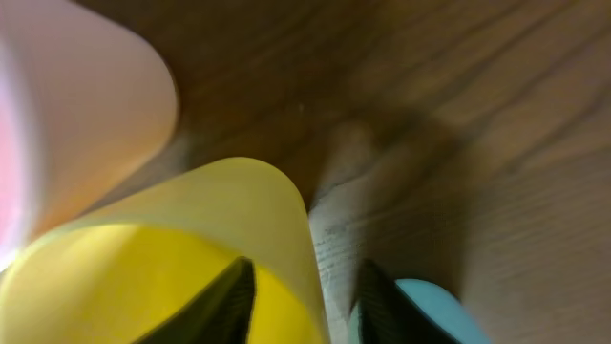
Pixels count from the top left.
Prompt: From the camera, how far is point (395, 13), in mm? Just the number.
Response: 120

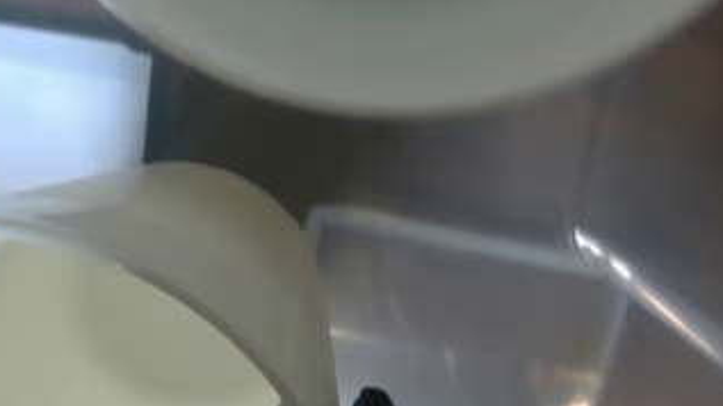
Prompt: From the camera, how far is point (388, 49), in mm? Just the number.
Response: 115

